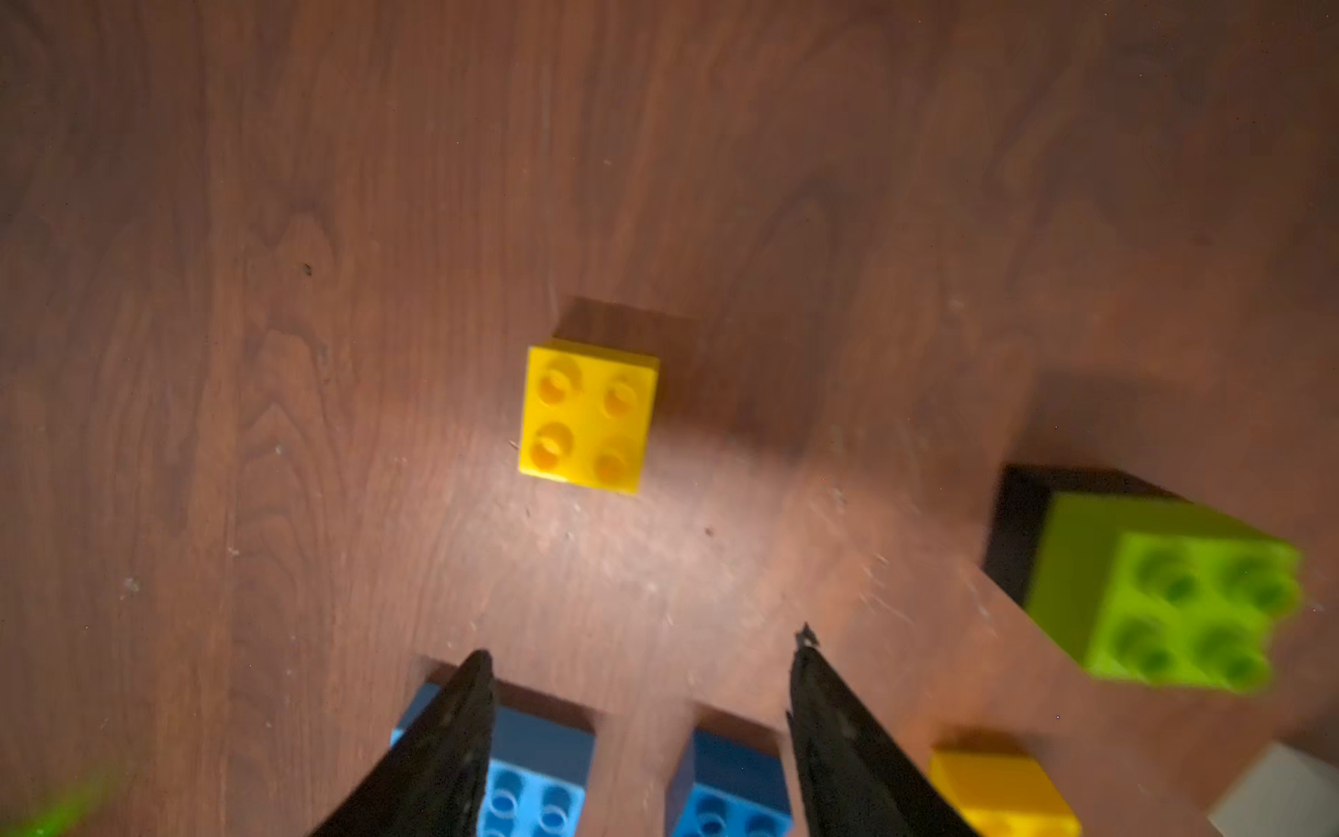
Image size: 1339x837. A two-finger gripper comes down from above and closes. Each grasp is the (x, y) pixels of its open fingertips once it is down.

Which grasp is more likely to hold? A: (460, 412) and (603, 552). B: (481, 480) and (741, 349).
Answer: B

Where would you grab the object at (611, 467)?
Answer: [[499, 389], [693, 425]]

